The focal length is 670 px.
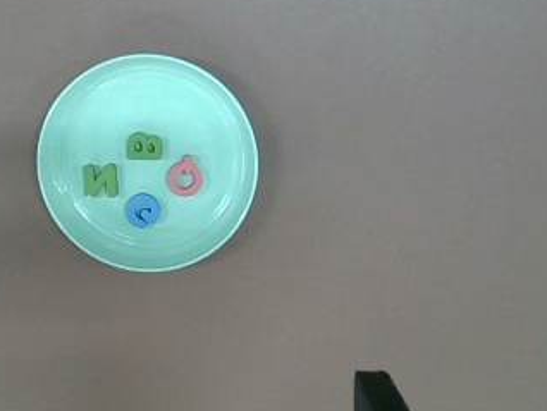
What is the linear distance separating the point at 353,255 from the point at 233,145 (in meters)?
0.154

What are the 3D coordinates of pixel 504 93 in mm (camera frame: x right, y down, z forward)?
(206, -101, 613)

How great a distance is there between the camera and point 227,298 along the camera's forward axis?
0.646 metres

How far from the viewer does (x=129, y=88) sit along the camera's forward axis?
58.9cm

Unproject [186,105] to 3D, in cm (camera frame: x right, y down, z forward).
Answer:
(-7.9, -9.1, 59.5)

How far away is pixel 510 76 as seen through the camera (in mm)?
609

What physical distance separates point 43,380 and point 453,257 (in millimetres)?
414

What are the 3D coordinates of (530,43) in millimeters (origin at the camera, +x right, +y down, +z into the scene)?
(227, -144, 603)

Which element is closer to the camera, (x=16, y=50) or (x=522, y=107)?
(x=16, y=50)

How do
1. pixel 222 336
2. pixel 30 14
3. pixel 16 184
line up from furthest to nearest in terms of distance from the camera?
pixel 222 336, pixel 16 184, pixel 30 14

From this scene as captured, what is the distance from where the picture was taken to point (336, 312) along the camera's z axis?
0.655m

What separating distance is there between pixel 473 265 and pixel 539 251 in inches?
2.39

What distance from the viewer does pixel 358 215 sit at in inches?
24.93

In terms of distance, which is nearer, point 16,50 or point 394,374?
point 16,50

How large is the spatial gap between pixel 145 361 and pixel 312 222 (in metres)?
0.213

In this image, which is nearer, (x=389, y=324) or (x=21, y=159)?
(x=21, y=159)

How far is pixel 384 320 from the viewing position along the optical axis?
66.0 cm

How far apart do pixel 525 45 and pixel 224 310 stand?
366 mm

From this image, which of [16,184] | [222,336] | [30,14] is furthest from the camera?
[222,336]

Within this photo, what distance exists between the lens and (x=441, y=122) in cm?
61.6

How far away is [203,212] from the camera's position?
61.9 centimetres

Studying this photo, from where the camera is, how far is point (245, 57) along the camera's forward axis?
592mm

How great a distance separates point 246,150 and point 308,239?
0.107m
